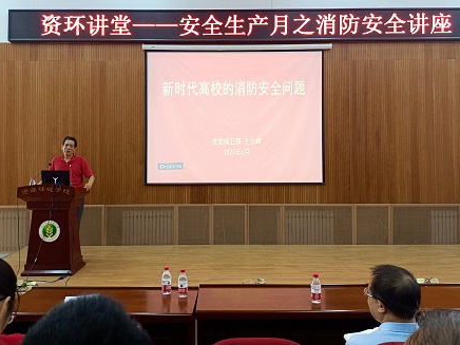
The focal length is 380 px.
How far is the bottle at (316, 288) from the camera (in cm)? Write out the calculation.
Edge pixels: (315, 273), (315, 304)
True span ≈ 20.1 cm
Apparent span = 304 - 273 = 31 px
Depth = focal length × true span / apparent span = 380 × 20.1 / 31 = 246.4 cm
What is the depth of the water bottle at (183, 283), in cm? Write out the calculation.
Edge pixels: (183, 268), (182, 298)
True span ≈ 20.5 cm
Apparent span = √((183 - 182)² + (298 - 268)²) = 30 px
Depth = focal length × true span / apparent span = 380 × 20.5 / 30 = 259.7 cm
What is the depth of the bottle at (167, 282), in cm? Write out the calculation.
Edge pixels: (166, 265), (166, 294)
True span ≈ 20.6 cm
Apparent span = 294 - 265 = 29 px
Depth = focal length × true span / apparent span = 380 × 20.6 / 29 = 269.9 cm
